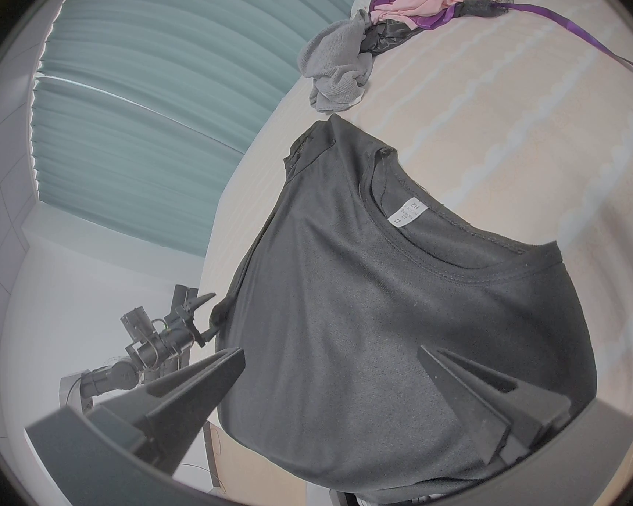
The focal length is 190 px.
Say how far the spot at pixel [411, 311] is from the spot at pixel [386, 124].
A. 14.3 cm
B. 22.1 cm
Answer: B.
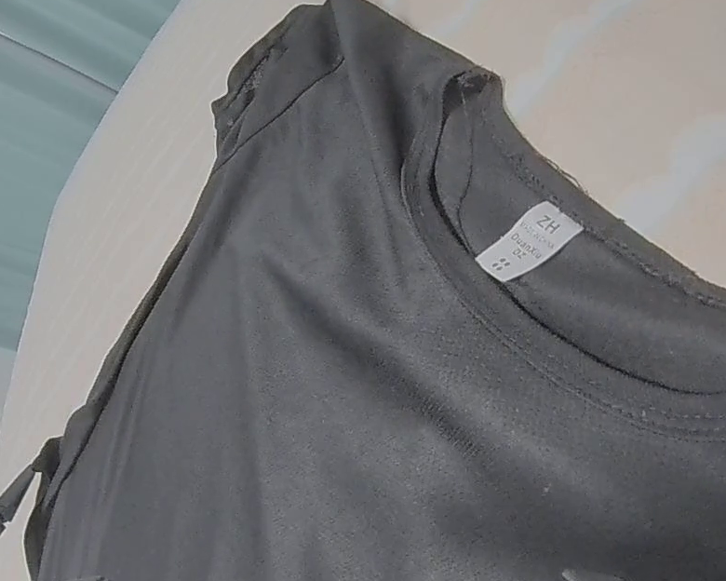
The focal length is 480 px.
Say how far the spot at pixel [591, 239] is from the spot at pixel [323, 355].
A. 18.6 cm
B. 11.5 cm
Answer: B.
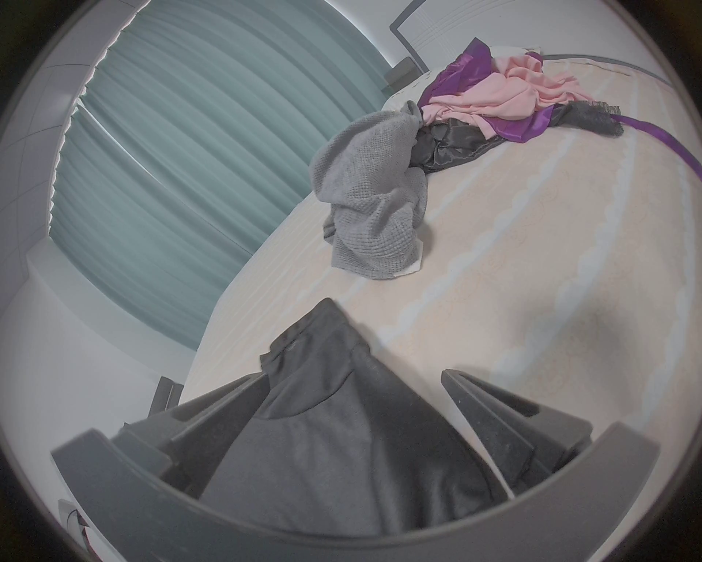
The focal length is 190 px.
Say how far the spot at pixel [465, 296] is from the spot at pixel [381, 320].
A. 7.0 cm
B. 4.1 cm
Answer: A.
